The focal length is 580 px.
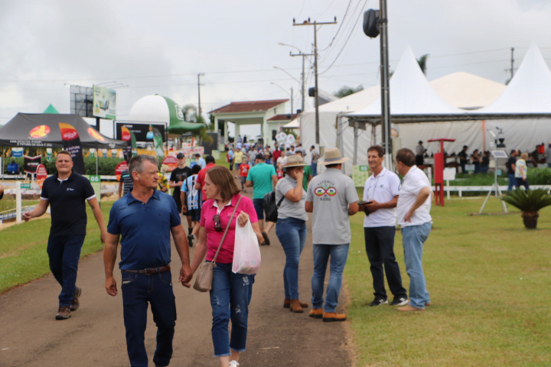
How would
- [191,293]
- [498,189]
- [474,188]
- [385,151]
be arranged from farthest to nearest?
[474,188]
[498,189]
[385,151]
[191,293]

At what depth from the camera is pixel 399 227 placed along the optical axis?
15.8 metres

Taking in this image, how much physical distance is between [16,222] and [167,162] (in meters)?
6.54

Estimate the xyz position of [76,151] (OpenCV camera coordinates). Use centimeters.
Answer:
(-573, -91, 1662)

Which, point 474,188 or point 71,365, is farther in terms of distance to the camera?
point 474,188

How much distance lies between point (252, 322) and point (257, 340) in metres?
0.75

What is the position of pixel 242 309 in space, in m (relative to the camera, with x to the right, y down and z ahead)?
(-0.27, 1.05, 4.82)

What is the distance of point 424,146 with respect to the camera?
127 ft

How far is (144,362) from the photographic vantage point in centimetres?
446

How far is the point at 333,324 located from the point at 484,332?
1614 mm

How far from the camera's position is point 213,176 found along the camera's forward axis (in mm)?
4781

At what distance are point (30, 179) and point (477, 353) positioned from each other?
2859 cm

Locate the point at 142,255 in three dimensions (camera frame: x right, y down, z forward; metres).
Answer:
(-1.02, 0.56, 4.45)

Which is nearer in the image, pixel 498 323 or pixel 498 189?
pixel 498 323

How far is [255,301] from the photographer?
7750 millimetres

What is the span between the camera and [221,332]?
463 cm

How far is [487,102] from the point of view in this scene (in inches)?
1314

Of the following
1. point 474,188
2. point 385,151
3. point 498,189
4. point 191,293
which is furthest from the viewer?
point 474,188

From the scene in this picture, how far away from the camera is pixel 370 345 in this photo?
5.59 metres

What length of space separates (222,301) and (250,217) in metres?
0.73

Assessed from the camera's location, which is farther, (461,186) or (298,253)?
(461,186)

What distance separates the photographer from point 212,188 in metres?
4.76

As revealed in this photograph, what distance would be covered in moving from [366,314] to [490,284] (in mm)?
2674
